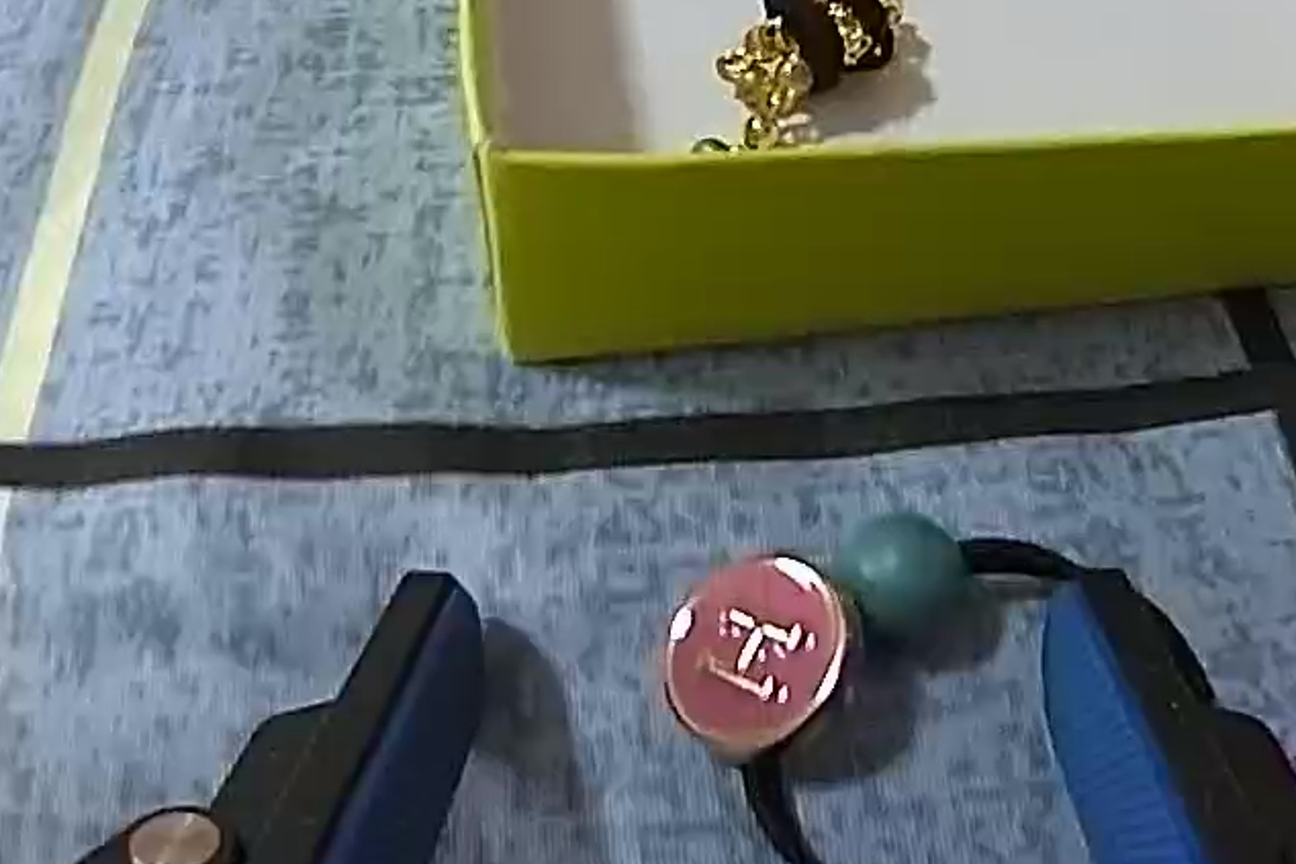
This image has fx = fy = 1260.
**For my lab report, what is the width of the pink round charm seen at column 757, row 642?**
around 0.019m

**Distance of the teal bead seen at column 904, row 579 from the lens?**
around 0.119m

